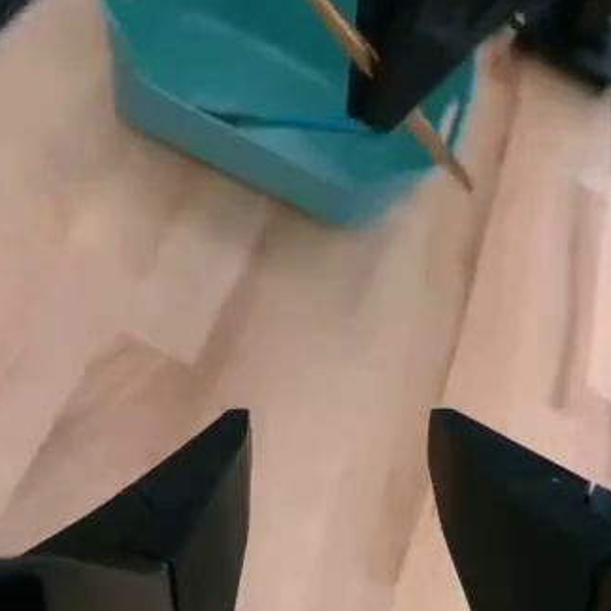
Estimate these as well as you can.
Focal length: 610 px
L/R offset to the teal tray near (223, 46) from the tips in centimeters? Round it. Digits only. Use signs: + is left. 6
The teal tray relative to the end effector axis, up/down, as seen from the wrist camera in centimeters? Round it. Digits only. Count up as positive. 9
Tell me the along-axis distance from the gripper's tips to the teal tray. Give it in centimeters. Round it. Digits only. 36
